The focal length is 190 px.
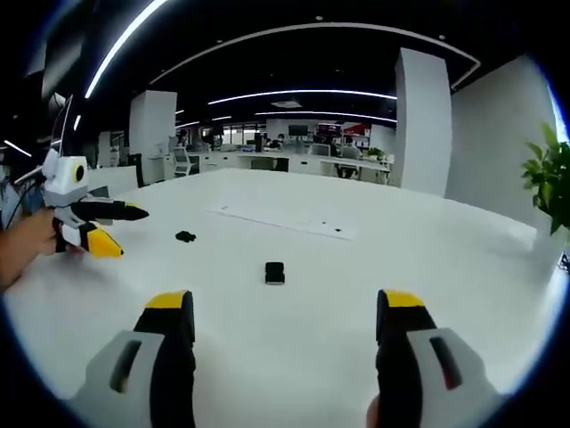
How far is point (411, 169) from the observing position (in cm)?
186.6

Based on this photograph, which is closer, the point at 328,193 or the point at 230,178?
the point at 328,193

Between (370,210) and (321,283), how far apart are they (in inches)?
11.05

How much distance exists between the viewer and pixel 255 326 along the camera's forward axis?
0.131 metres

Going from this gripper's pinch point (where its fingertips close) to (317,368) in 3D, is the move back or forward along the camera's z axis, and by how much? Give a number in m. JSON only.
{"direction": "back", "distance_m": 0.032}

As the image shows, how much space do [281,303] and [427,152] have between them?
2.527 metres

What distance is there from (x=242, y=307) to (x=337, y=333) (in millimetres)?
83

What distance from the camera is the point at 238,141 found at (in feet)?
16.044

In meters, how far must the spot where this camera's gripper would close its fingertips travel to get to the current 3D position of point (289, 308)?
0.035

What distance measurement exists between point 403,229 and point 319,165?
6.517 feet

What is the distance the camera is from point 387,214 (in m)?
0.382

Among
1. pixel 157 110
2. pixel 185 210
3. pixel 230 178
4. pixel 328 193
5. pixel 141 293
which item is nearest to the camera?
pixel 141 293

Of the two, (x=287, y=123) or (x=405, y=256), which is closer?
(x=405, y=256)

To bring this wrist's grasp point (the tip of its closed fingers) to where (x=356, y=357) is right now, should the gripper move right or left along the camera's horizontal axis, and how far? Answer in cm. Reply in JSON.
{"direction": "right", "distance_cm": 4.2}

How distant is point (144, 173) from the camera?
11.017 feet

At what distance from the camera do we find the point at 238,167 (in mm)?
2626

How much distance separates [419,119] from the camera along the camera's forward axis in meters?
1.697

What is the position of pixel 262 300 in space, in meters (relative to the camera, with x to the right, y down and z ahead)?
(-0.020, 0.078, 0.158)

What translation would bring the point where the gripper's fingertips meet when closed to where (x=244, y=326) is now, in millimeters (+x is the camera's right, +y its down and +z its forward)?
(-43, 34, 2)

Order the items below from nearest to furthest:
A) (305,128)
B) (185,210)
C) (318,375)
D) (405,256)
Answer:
(318,375)
(405,256)
(185,210)
(305,128)

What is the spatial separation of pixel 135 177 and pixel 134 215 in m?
1.964

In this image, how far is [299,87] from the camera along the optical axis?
3.726m

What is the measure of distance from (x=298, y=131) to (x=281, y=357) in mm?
5000

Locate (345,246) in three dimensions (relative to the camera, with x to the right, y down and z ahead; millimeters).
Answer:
(86, 44, 254)

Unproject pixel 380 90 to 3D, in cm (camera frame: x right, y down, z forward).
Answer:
(212.4, -273.1, 307.0)

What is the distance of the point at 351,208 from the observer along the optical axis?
40.9 centimetres

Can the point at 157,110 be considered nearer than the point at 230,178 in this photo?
No
